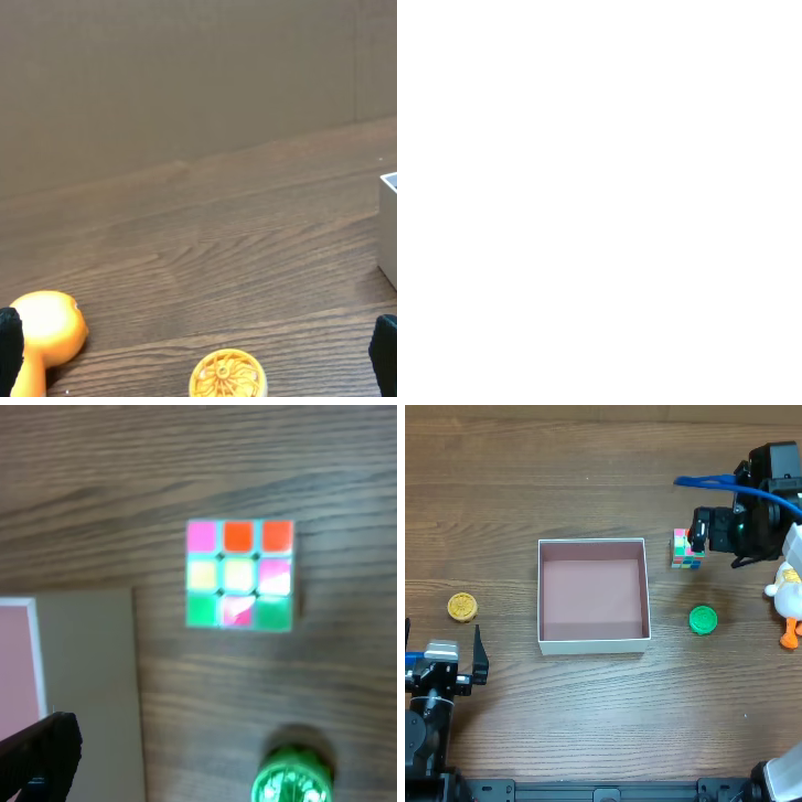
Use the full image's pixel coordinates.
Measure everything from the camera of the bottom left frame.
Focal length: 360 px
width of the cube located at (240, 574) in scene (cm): 5.5
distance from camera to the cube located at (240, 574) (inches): 7.0
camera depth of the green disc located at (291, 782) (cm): 21.7
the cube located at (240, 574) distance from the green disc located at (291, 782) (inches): 5.2
